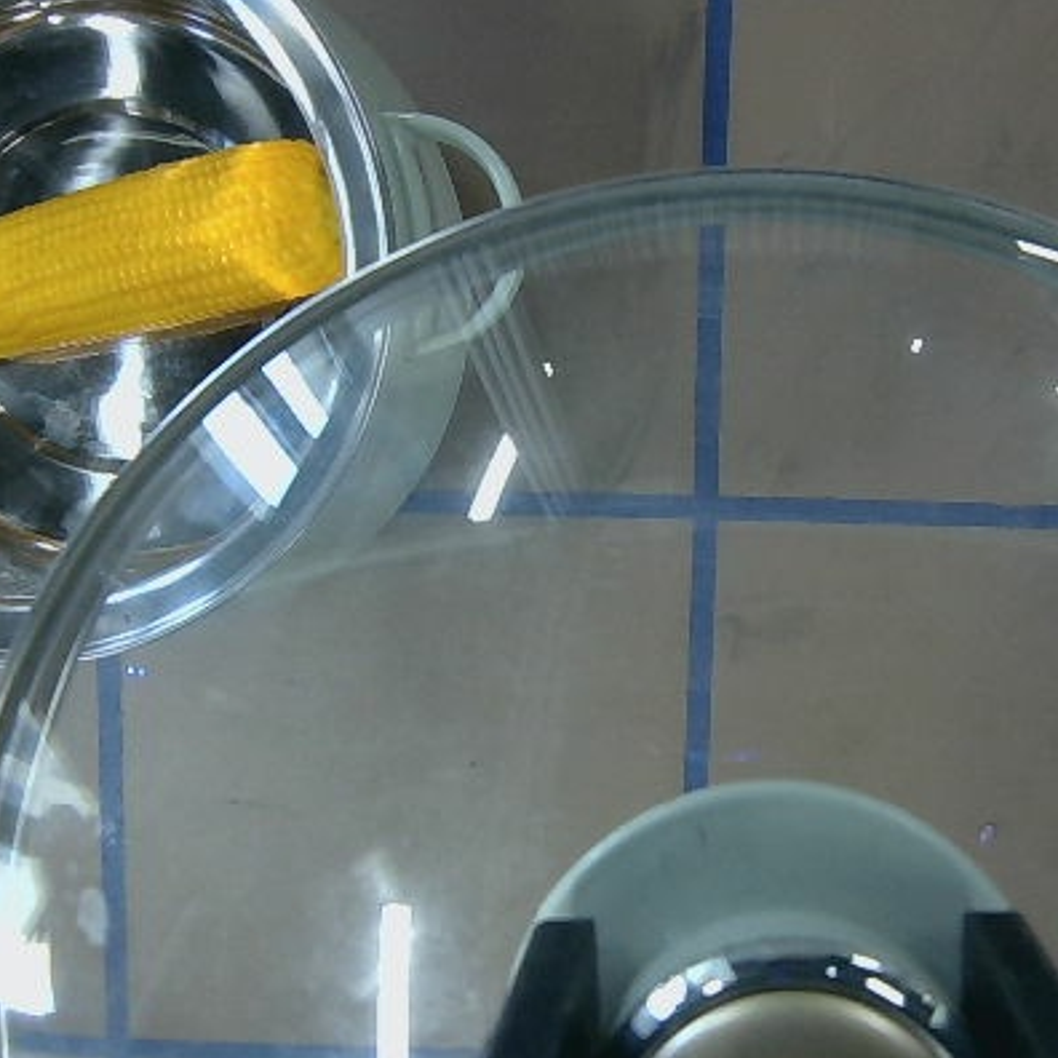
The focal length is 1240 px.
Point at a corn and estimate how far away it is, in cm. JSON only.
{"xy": [228, 233], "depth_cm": 39.2}
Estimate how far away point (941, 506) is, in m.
0.48
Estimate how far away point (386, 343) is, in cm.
21.0
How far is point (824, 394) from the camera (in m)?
0.47
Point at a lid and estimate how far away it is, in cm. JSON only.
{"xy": [874, 487], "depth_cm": 48.2}
